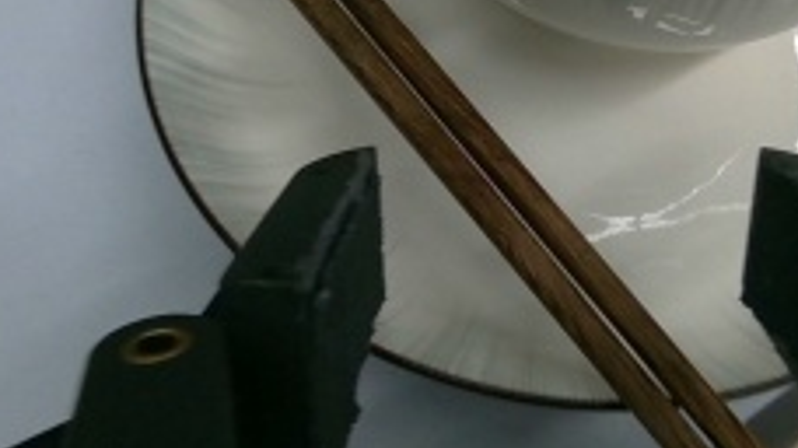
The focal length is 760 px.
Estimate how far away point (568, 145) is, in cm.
16.5
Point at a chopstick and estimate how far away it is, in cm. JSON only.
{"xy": [586, 295], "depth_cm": 12.1}
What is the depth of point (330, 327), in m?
0.07
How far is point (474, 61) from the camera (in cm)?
17.4
